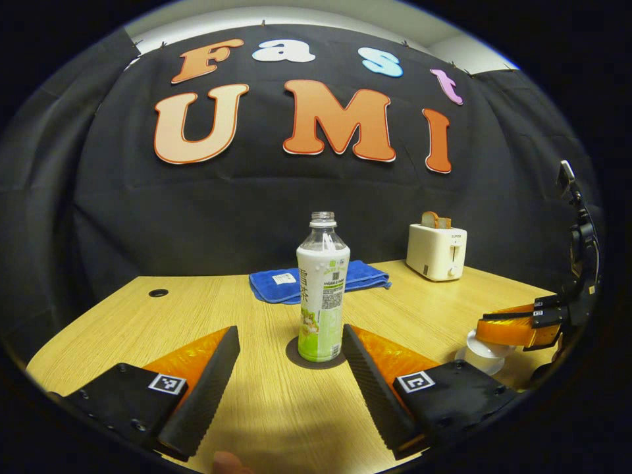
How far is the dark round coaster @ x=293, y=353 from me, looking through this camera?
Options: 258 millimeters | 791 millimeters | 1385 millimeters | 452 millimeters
258 millimeters

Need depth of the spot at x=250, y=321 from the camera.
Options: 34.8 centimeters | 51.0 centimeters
34.8 centimeters

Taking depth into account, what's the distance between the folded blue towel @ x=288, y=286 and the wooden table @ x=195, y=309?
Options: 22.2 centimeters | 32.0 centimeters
22.2 centimeters

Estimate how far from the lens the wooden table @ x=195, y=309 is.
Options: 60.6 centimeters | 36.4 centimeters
36.4 centimeters

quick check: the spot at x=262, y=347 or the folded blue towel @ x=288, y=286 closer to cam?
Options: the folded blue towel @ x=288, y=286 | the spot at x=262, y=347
the spot at x=262, y=347

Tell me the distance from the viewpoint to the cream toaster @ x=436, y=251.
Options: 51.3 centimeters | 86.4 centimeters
51.3 centimeters

